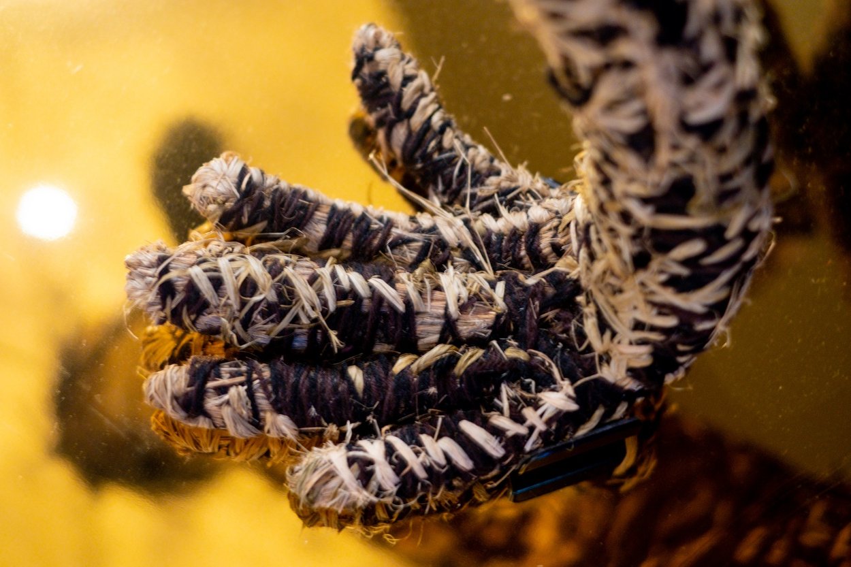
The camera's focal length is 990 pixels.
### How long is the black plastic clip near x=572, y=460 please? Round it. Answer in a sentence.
The real-world length of the black plastic clip near x=572, y=460 comes to approximately 1 inch.

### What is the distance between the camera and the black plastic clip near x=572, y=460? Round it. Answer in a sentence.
The distance between the lens and the black plastic clip near x=572, y=460 is 7 inches.

